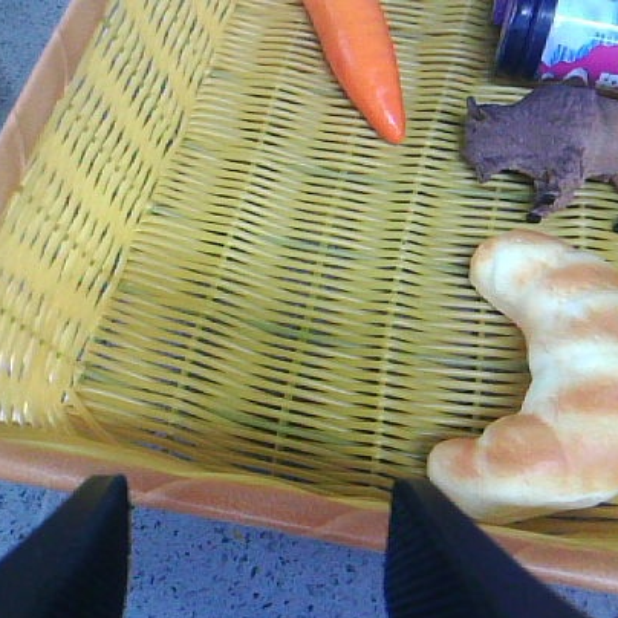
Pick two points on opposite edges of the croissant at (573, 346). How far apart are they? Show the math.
Real size ≈ 9.4 cm
Endpoints: (538, 514), (593, 255)
Apparent size = sqrt((593 - 538)^2 + (514 - 255)^2) = 265 px
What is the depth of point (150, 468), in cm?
19.9
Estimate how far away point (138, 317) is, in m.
0.293
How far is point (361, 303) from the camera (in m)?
0.297
